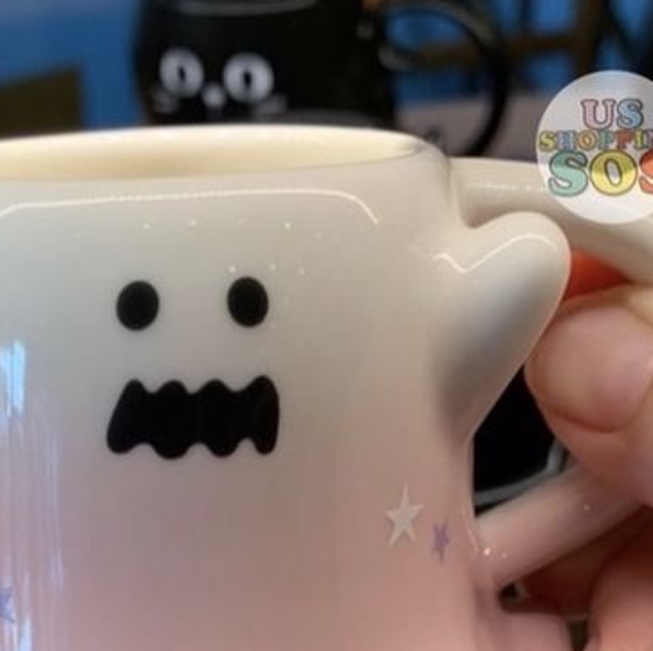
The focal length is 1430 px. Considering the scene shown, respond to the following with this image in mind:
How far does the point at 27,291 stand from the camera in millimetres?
231

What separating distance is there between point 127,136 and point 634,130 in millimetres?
94

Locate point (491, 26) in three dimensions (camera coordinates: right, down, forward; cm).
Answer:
(6, -11, 53)

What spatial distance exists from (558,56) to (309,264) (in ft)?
1.48

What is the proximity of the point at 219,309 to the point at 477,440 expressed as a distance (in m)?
0.18

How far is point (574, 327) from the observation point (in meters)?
0.30

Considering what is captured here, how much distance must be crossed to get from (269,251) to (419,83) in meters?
0.57

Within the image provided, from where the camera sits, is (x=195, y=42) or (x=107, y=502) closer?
(x=107, y=502)

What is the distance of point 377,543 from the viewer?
0.25 m

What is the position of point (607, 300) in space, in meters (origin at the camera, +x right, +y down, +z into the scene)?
(0.06, 0.00, 0.30)

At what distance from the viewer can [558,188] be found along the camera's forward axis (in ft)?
0.88

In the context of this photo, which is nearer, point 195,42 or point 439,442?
point 439,442

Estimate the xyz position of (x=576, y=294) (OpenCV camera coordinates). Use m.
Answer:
(0.05, -0.01, 0.31)

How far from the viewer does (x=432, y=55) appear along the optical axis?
2.62 feet

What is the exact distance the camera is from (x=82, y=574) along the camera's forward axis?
0.24 m

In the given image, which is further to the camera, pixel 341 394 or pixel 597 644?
pixel 597 644

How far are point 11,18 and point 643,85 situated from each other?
68cm

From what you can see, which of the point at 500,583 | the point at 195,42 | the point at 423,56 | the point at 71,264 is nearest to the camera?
the point at 71,264

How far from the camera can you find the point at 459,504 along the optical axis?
0.27 m

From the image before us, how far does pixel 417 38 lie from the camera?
2.64 feet

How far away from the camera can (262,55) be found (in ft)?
1.87

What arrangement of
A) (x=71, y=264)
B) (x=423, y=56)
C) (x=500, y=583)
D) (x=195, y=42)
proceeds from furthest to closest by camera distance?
(x=423, y=56)
(x=195, y=42)
(x=500, y=583)
(x=71, y=264)

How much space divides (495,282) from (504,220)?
0.01 m
